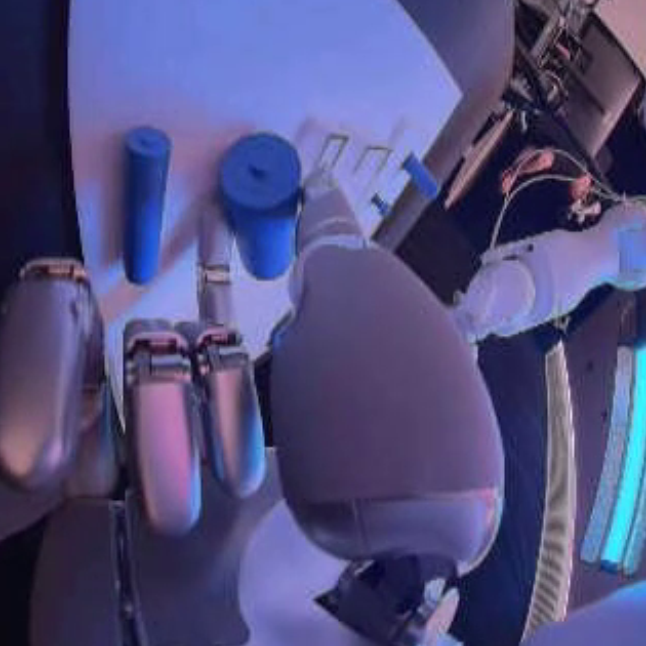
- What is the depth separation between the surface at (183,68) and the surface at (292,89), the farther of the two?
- 40 millimetres
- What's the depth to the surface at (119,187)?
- 74 millimetres
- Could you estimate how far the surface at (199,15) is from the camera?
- 55 millimetres
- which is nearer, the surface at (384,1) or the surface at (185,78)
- the surface at (185,78)
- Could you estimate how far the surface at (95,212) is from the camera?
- 71 millimetres
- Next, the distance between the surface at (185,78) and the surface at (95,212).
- 50 millimetres
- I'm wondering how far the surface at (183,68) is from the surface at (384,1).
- 106 millimetres
